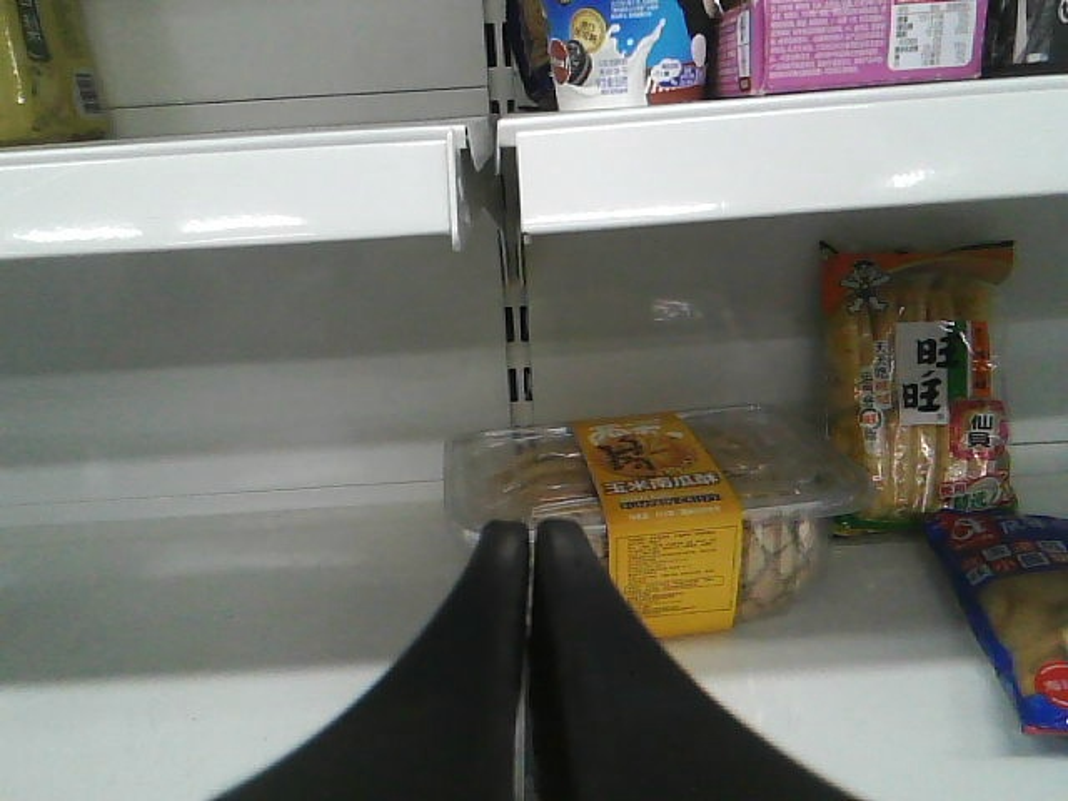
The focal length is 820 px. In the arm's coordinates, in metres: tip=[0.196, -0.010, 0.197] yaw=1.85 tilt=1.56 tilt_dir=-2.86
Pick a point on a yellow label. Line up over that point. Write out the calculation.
Yellow label: at (673, 509)
Going straight down, the gripper lands: below the image
Offset right in the image ≈ 0.067 m
Offset up in the image ≈ 0.280 m
Image right, in the arm's axes = (cos(yaw), sin(yaw)) = (cos(1.85), sin(1.85)) = (-0.276, 0.961)
Image up, in the arm's axes = (-sin(yaw), cos(yaw)) = (-0.961, -0.276)
Move = offset right × image right + offset up × image up = 0.067 × (-0.276, 0.961) + 0.280 × (-0.961, -0.276) = (-0.288, -0.013) m
New position = tip + move = (0.196, -0.010) + (-0.288, -0.013) = (-0.092, -0.023) m
Distance to move = √((-0.288)² + (-0.013)²) = 0.288 m
Lined up already (within 0.02 m)? 0.288 ≥ 0.02, so no
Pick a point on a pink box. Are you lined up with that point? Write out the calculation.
Pink box: at (780, 45)
Going straight down, the gripper lands: below the image
Offset right in the image ≈ 0.095 m
Offset up in the image ≈ 0.228 m
Image right, in the arm's axes = (cos(yaw), sin(yaw)) = (cos(1.85), sin(1.85)) = (-0.276, 0.961)
Image up, in the arm's axes = (-sin(yaw), cos(yaw)) = (-0.961, -0.276)
Move = offset right × image right + offset up × image up = 0.095 × (-0.276, 0.961) + 0.228 × (-0.961, -0.276) = (-0.245, 0.028) m
New position = tip + move = (0.196, -0.010) + (-0.245, 0.028) = (-0.049, 0.018) m
Distance to move = √((-0.245)² + 0.028²) = 0.247 m
Lined up (within 0.02 m)? 0.247 ≥ 0.02, so no
